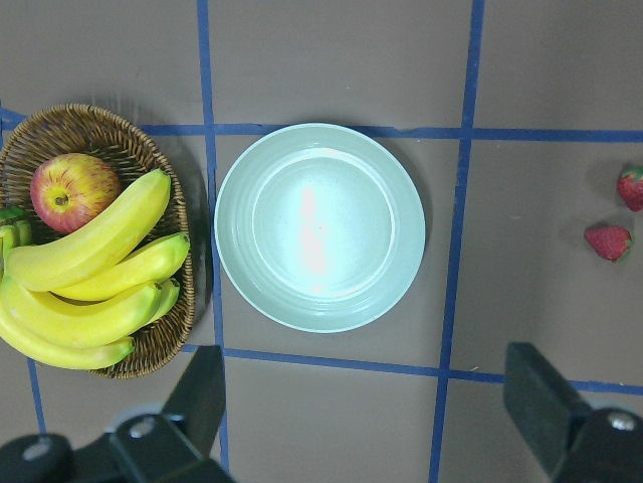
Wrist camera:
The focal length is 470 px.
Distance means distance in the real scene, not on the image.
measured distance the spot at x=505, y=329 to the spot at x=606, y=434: 38.0 cm
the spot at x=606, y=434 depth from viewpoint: 9.5 cm
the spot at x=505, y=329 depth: 45.4 cm
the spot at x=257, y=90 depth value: 43.4 cm
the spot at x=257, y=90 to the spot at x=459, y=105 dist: 18.2 cm
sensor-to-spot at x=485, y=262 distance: 44.0 cm
